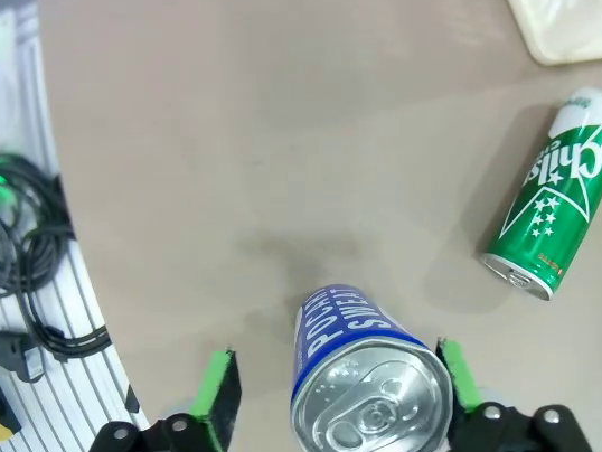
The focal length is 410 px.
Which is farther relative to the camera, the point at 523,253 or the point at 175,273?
the point at 175,273

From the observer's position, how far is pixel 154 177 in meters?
0.236

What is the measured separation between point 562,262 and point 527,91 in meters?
0.120

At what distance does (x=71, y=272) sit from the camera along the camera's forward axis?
0.357 meters

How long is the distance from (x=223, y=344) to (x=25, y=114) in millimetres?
324

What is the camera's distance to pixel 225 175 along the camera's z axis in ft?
0.774

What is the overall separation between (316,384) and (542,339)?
21.0 cm

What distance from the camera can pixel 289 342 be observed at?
23.4 cm

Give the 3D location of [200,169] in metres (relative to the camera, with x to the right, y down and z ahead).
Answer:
(-0.060, -0.034, 0.236)

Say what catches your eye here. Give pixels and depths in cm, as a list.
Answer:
- green can (553, 209): 19.4 cm

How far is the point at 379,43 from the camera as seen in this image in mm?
236

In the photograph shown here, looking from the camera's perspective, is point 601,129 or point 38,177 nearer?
point 601,129

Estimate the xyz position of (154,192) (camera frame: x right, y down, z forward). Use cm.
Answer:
(-8.9, -2.0, 23.6)

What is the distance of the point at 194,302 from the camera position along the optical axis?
0.772 feet

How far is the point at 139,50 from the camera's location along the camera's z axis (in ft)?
0.777

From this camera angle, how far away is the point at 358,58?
23.6 cm

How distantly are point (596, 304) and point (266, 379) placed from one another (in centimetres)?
23.6
